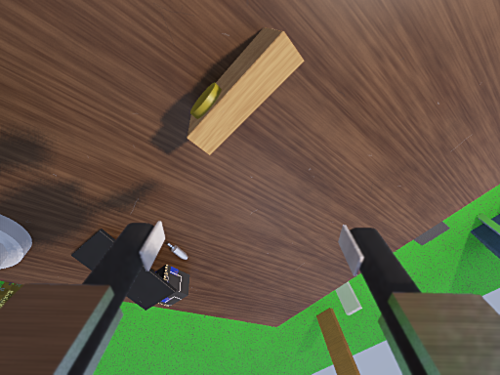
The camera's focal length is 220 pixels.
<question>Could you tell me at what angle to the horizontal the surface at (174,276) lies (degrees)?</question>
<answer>90</answer>
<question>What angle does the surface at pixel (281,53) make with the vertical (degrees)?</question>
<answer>90</answer>
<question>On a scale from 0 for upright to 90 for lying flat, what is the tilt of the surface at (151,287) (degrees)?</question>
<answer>72</answer>
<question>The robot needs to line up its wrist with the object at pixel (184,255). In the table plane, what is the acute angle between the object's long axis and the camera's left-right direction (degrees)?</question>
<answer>63</answer>
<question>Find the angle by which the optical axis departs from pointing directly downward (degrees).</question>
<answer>38</answer>
